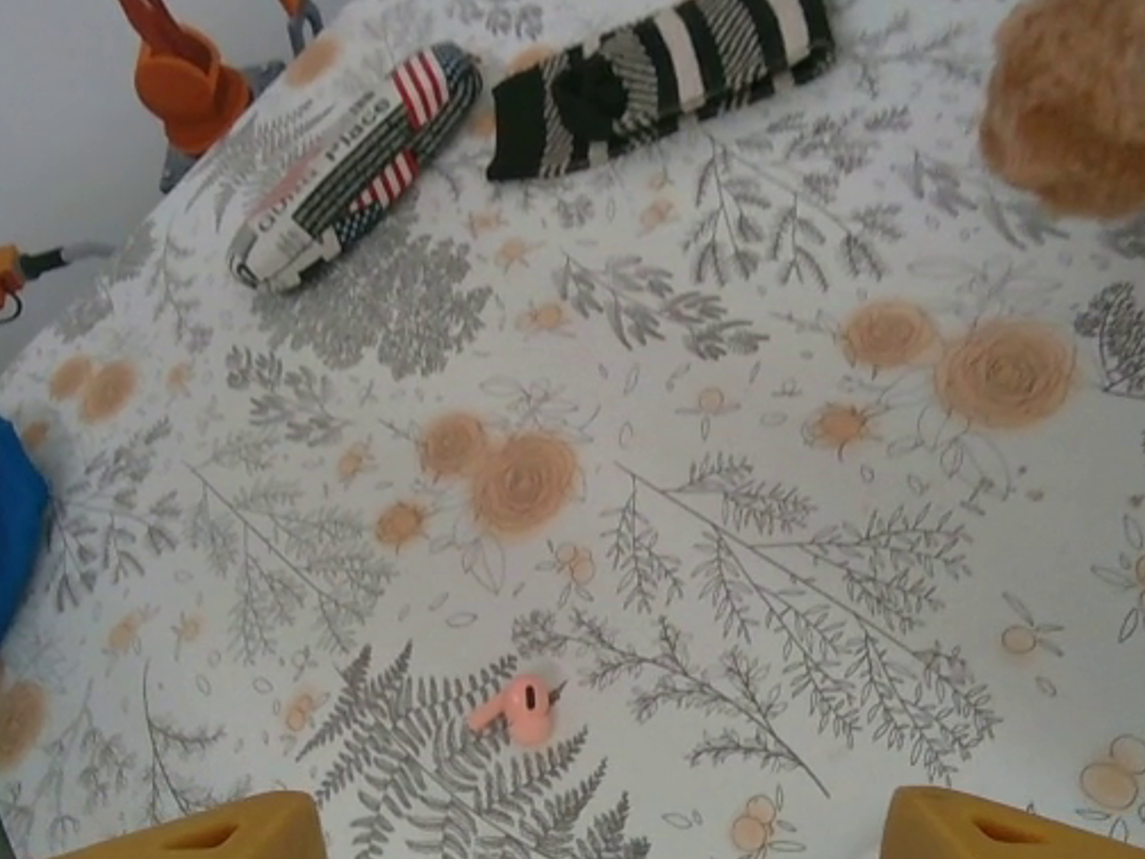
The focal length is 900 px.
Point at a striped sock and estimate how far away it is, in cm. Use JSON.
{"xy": [745, 42], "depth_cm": 37.9}
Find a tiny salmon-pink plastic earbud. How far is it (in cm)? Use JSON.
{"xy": [529, 698], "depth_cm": 29.3}
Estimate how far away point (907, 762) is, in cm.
25.1
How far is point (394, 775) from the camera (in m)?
0.315
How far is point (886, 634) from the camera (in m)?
0.268
